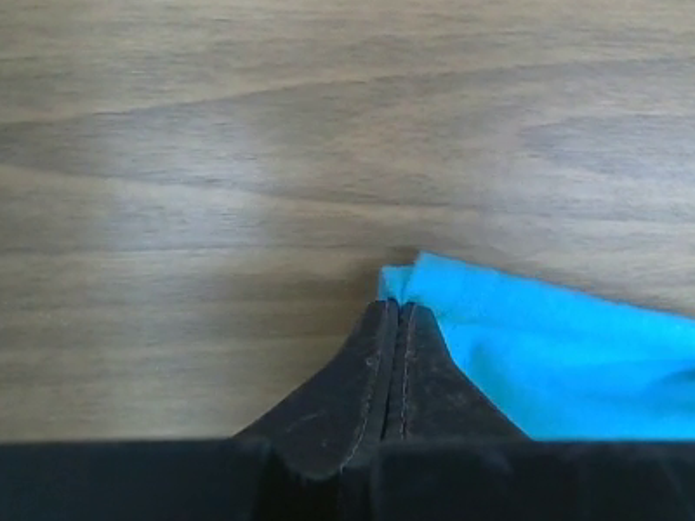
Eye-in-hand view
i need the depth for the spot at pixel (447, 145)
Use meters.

0.155m

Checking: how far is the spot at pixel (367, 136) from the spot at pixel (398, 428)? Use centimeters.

8.7cm

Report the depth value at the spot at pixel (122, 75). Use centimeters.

15.1cm

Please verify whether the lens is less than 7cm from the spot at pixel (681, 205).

no

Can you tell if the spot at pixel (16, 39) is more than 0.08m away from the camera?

yes

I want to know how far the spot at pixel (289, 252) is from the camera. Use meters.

0.158m

